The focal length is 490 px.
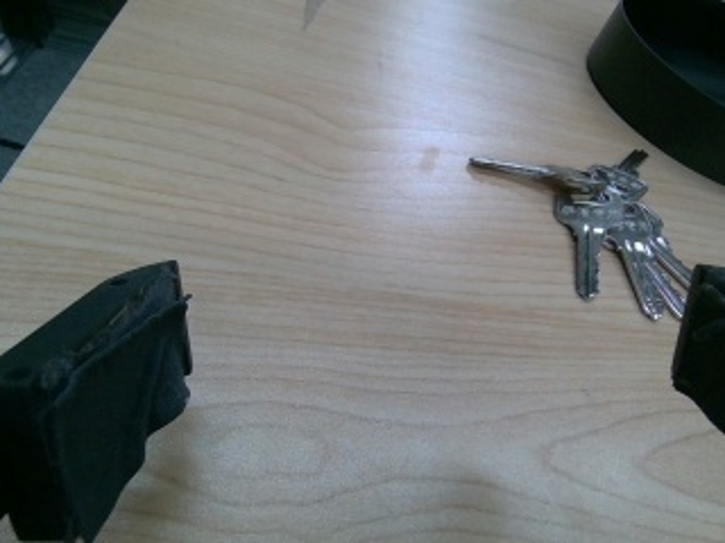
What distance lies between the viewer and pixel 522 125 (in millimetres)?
212

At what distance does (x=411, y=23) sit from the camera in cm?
24.9

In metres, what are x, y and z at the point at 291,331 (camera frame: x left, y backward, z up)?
(0.018, -0.123, -0.015)

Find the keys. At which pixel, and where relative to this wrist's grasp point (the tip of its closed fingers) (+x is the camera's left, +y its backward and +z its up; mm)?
(610, 220), offset (-77, -63, 26)

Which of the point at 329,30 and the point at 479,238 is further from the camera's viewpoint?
the point at 329,30

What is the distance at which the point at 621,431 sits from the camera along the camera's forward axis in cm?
12.7

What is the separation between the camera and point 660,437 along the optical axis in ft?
0.419

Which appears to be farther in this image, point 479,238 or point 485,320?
point 479,238

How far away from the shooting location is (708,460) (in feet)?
0.417

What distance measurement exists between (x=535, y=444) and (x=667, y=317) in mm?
75

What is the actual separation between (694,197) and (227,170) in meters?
0.195

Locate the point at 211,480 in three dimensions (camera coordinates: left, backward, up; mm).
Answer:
(30, -98, -41)

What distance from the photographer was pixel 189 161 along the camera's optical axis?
0.152 m

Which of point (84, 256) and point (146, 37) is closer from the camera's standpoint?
point (84, 256)

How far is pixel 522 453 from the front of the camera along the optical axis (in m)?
0.116

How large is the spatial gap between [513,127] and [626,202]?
0.056 m

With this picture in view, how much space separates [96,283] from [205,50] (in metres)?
0.114

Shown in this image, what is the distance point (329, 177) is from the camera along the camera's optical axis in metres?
0.162
